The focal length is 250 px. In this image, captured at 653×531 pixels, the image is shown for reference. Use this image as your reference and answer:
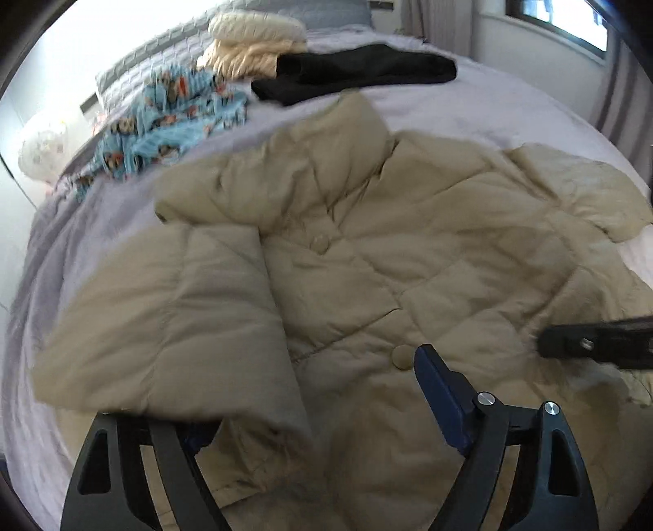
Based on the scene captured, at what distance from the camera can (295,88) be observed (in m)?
0.368

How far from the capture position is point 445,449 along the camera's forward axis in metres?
0.099

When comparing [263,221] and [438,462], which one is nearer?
[438,462]

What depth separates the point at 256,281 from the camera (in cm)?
13.4

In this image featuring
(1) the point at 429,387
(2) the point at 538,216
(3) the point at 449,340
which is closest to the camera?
(1) the point at 429,387

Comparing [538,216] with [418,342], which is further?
[538,216]

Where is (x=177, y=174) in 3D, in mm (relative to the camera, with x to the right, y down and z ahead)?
(-142, -99, 197)

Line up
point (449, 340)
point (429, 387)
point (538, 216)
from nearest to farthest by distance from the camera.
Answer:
point (429, 387) → point (449, 340) → point (538, 216)

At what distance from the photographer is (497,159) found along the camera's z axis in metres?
0.196

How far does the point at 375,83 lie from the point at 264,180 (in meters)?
0.403

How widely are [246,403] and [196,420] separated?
2.0cm

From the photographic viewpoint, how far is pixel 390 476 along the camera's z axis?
0.095 meters

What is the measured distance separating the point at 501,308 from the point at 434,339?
5.6 centimetres

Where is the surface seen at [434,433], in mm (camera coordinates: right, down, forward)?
(56, 80, 105)

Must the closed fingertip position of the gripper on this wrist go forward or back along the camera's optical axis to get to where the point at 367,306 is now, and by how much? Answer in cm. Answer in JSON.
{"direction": "forward", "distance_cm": 2.5}

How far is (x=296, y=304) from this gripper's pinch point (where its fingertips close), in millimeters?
41

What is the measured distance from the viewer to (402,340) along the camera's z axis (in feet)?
0.460

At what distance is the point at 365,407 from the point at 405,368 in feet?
0.101

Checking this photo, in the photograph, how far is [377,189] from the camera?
0.684 ft

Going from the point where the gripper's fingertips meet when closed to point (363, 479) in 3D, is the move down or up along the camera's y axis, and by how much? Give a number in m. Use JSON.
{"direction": "down", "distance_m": 0.065}

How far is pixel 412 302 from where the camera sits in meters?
0.153

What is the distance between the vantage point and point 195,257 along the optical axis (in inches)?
4.90

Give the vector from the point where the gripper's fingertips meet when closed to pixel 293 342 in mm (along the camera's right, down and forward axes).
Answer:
(-20, 3, 18)

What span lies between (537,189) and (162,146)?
555 millimetres

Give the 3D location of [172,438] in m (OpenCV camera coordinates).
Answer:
(-0.047, 0.048, 0.055)

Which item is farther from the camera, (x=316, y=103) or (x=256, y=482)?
(x=316, y=103)

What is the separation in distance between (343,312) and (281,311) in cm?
4.0
